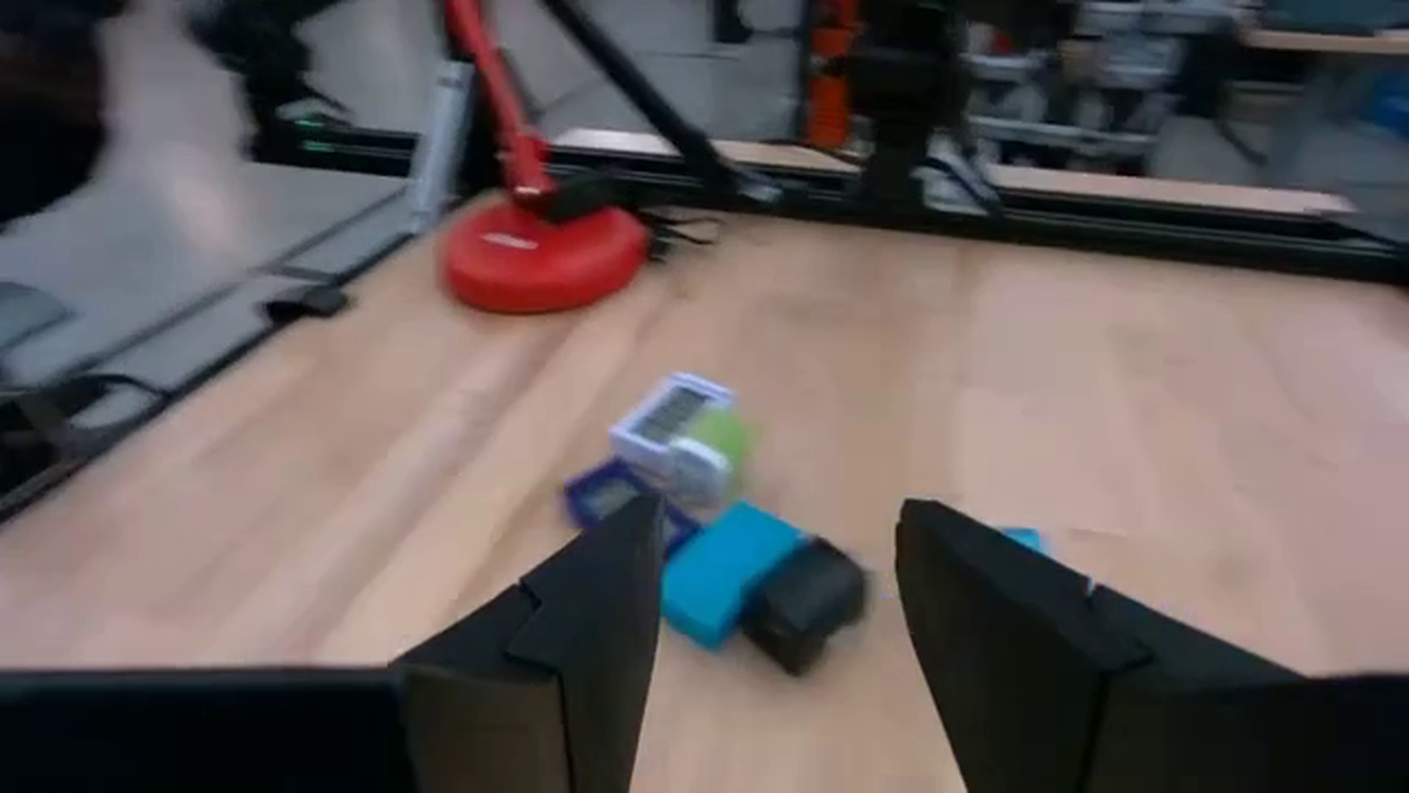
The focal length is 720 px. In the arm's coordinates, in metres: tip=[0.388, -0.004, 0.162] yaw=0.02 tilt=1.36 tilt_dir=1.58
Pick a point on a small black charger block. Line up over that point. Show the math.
Small black charger block: pixel (804, 604)
Spot straight below the gripper: below the image
Error right in the image ~ 0.027 m
Error up in the image ~ 0.091 m
Image right, in the arm's axes = (cos(yaw), sin(yaw)) = (cos(0.02), sin(0.02)) = (1.000, 0.020)
Image up, in the arm's axes = (-sin(yaw), cos(yaw)) = (-0.020, 1.000)
Move = error right * image right + error up * image up = 0.027 * (1.000, 0.020) + 0.091 * (-0.020, 1.000) = (0.025, 0.092) m
New position = tip + move = (0.388, -0.004) + (0.025, 0.092) = (0.413, 0.088) m
Distance to move = sqrt(0.025**2 + 0.092**2) = 0.095 m
Lined up already (within 0.02 m)? 0.095 >= 0.02, so no
